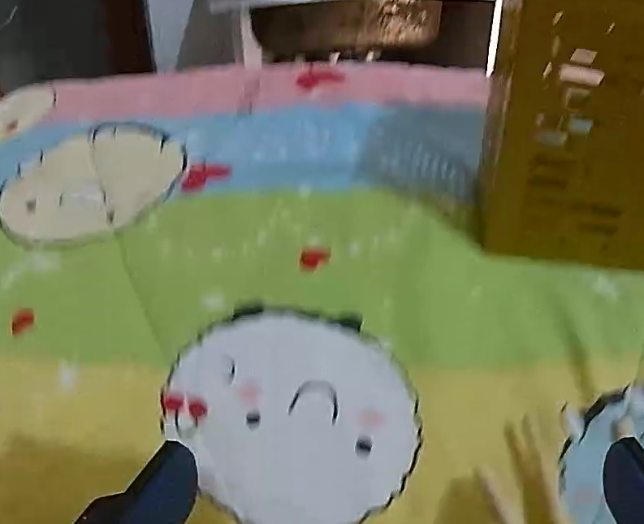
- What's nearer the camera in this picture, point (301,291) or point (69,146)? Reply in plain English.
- Pretty sure it's point (301,291).
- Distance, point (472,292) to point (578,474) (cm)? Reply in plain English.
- I'd say 9.3 centimetres.
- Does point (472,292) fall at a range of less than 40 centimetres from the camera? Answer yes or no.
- Yes
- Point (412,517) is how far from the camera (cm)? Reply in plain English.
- That's 13.8 centimetres.
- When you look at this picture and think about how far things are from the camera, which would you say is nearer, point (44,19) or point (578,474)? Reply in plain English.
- Point (578,474) is in front.
